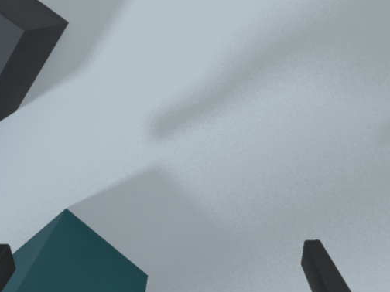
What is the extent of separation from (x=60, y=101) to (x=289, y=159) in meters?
0.094

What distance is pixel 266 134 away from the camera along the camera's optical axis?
0.146 metres

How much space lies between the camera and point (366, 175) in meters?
0.154

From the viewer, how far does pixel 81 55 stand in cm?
13.4

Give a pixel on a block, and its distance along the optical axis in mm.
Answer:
(68, 288), 130 mm

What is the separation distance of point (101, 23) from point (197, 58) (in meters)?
0.036

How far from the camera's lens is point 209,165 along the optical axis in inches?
5.96

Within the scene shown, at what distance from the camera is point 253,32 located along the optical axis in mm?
132

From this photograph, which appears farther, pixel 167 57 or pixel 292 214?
pixel 292 214

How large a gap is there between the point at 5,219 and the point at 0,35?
93 millimetres

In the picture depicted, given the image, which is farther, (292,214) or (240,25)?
(292,214)

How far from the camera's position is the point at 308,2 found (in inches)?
5.03

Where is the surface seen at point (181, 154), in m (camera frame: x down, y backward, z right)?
(0.004, -0.149, -0.005)

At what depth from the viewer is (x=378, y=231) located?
0.541 ft

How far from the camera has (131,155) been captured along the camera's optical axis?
149 millimetres

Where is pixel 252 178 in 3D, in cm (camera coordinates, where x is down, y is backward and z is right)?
(1.4, -15.4, 2.5)

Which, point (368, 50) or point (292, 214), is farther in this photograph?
point (292, 214)

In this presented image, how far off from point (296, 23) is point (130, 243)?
11.7cm
